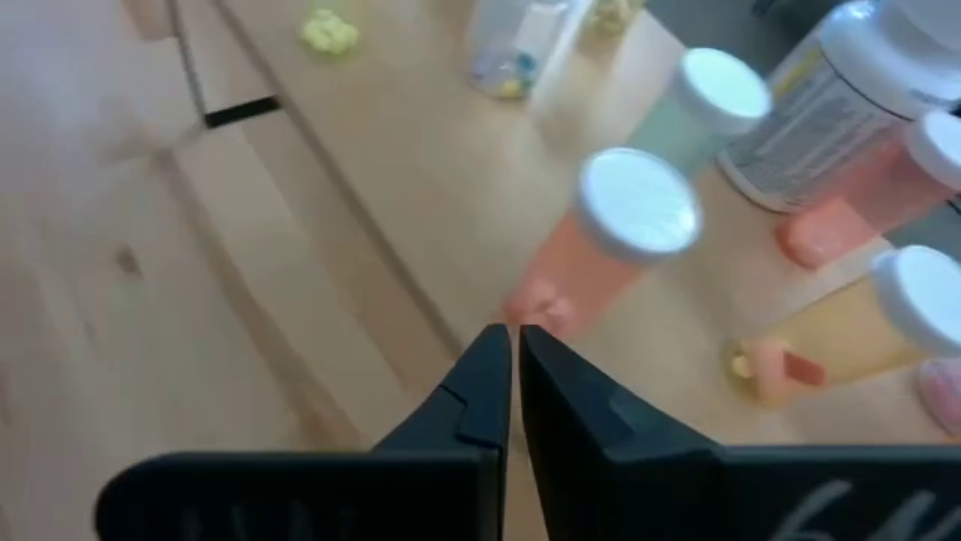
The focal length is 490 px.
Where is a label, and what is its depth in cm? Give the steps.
Position in the image: (826, 122)
Edge pixels: (758, 201), (850, 86)
Apparent size = sqrt((850 - 758)**2 + (201 - 86)**2) = 147 px
Real size ~ 5.2 cm
Distance = focal length * real size / apparent size = 490 * 5.2 / 147 = 17.3 cm
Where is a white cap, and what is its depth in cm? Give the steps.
Position in the image: (638, 205)
Edge pixels: (589, 158), (680, 249)
Apparent size = sqrt((680 - 589)**2 + (249 - 158)**2) = 129 px
Real size ~ 2.6 cm
Distance = focal length * real size / apparent size = 490 * 2.6 / 129 = 9.9 cm
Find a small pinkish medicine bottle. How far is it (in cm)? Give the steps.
Position in the image: (903, 179)
Edge pixels: (854, 159), (897, 226)
Apparent size = sqrt((897 - 854)**2 + (226 - 159)**2) = 80 px
Real size ~ 2.7 cm
Distance = focal length * real size / apparent size = 490 * 2.7 / 80 = 16.5 cm
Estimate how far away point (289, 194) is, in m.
0.315
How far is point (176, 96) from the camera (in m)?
0.328
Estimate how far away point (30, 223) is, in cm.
26.5
